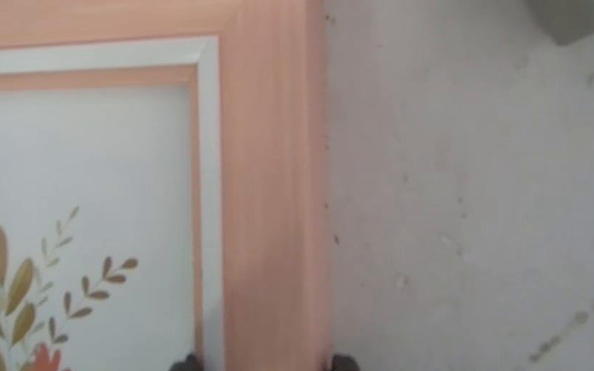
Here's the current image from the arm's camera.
| Euclidean the side rail @ <272, 213>–the spot at <370, 256> | 21mm |
| range to the spot at <210, 174> | 99mm |
| the side rail @ <272, 213> depth (from camera) | 99mm |
